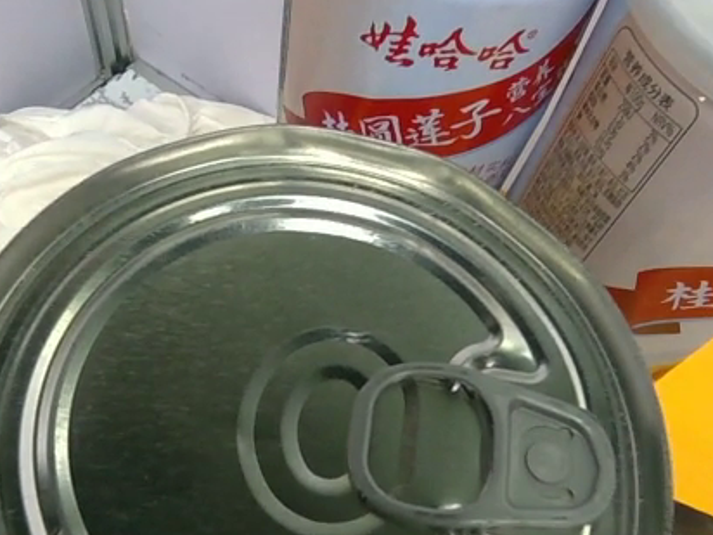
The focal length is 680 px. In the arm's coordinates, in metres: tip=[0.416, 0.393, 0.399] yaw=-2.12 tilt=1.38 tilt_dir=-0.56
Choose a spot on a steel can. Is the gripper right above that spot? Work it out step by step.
Steel can: at (680, 168)
Where the gripper would land: (281, 430)
Gap right in the image ≈ 0.065 m
Gap up in the image ≈ 0.026 m
Image right, in the arm's axes = (cos(yaw), sin(yaw)) = (cos(-2.12), sin(-2.12)) = (-0.522, -0.853)
Image up, in the arm's axes = (-sin(yaw), cos(yaw)) = (0.853, -0.522)
Move = gap right × image right + gap up × image up = 0.065 × (-0.522, -0.853) + 0.026 × (0.853, -0.522) = (-0.012, -0.069) m
New position = tip + move = (0.416, 0.393) + (-0.012, -0.069) = (0.404, 0.324) m
Distance to move = √((-0.012)² + (-0.069)²) = 0.070 m
Lined up (within 0.02 m)? 0.070 ≥ 0.02, so no
